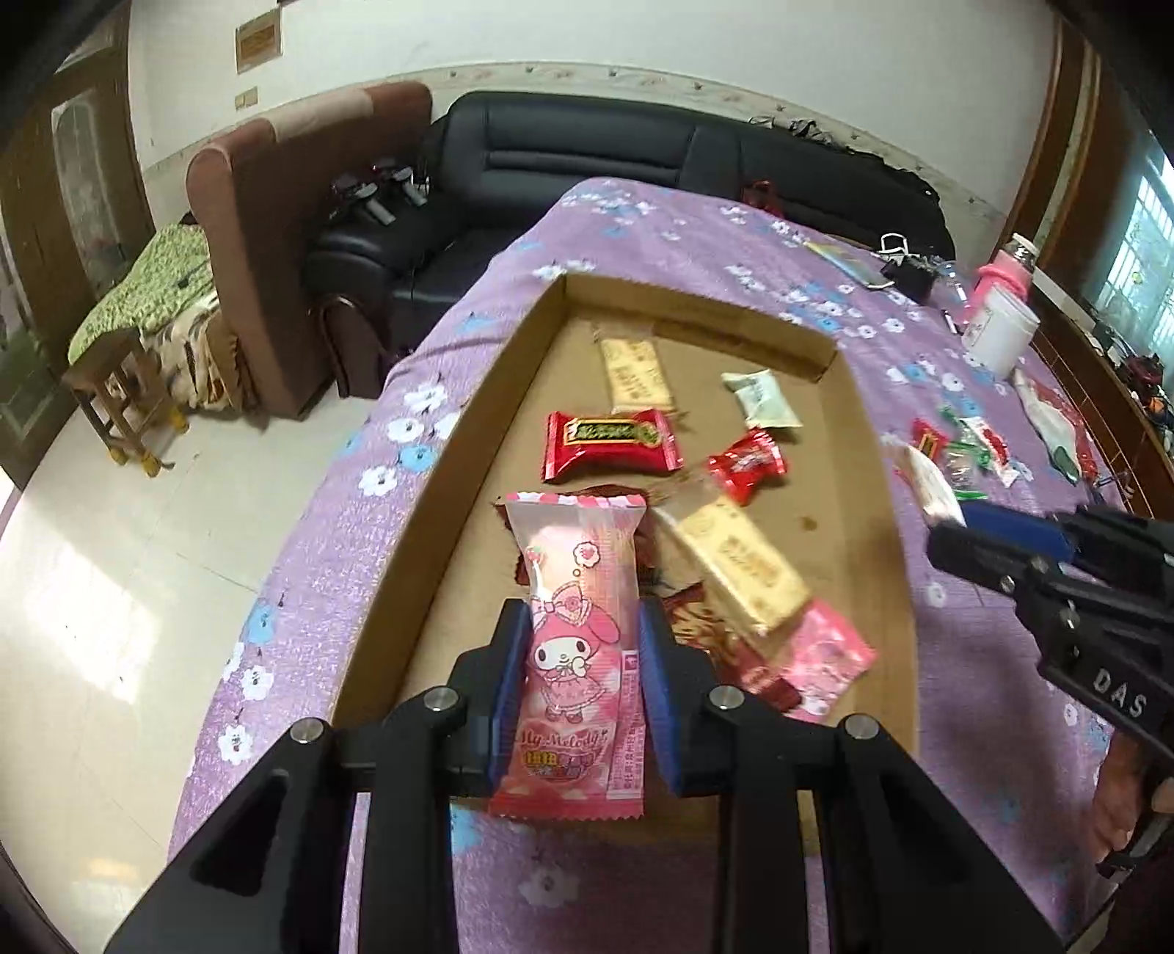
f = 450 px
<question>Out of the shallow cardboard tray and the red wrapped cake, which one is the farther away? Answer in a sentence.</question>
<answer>I think the red wrapped cake.</answer>
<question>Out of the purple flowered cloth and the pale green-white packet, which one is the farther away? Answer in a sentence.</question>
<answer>I think the pale green-white packet.</answer>
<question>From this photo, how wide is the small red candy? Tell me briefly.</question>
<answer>Looks like 25 mm.</answer>
